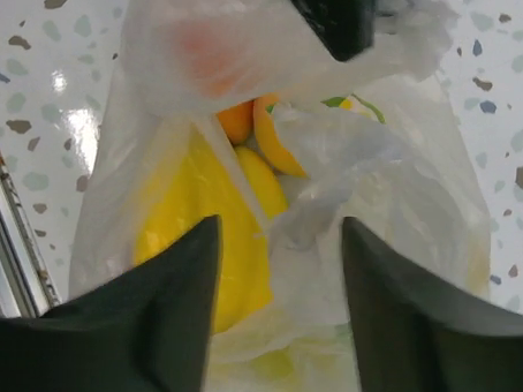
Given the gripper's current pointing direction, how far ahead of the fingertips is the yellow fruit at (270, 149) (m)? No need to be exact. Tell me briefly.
0.14 metres.
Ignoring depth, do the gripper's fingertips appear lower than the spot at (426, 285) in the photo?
No.
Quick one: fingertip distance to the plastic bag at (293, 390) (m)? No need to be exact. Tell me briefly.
Around 0.27 metres, I'd say.
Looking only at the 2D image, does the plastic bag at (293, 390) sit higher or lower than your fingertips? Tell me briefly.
In the 2D image, the plastic bag at (293, 390) appears lower than the fingertips.
